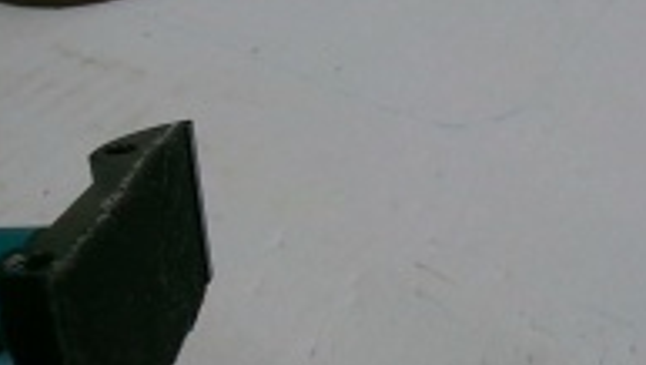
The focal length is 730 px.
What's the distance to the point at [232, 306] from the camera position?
~20.9 centimetres

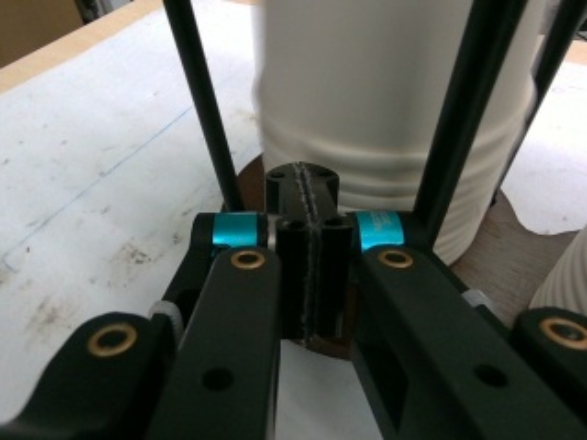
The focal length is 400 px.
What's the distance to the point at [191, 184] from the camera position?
~18.2 centimetres

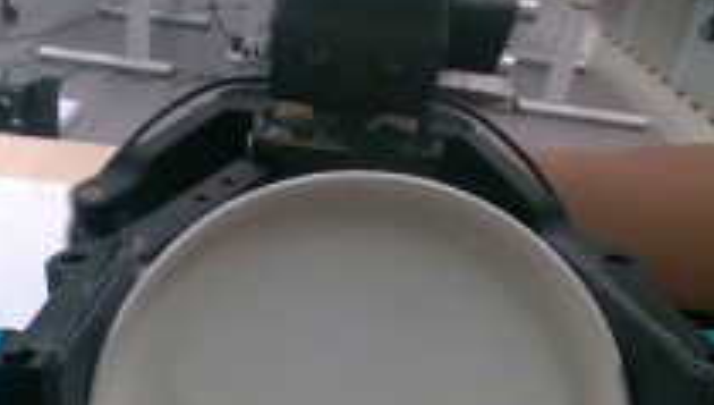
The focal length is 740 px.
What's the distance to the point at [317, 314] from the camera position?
~8.6 centimetres

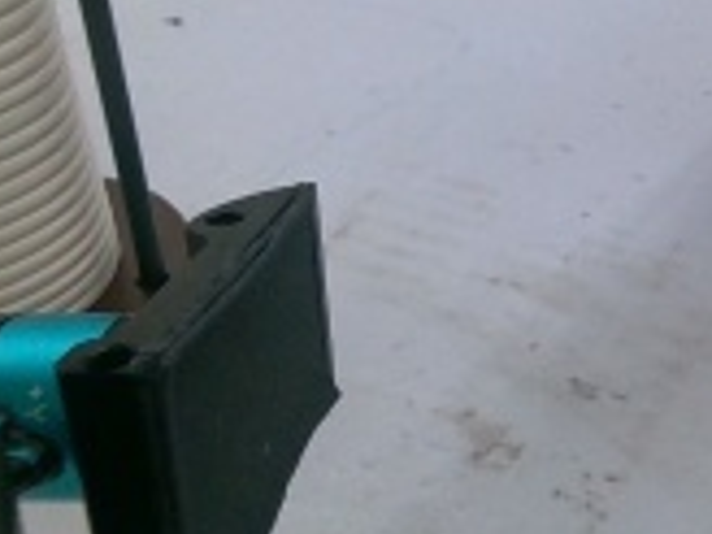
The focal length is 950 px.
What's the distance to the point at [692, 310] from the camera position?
~26.5 centimetres

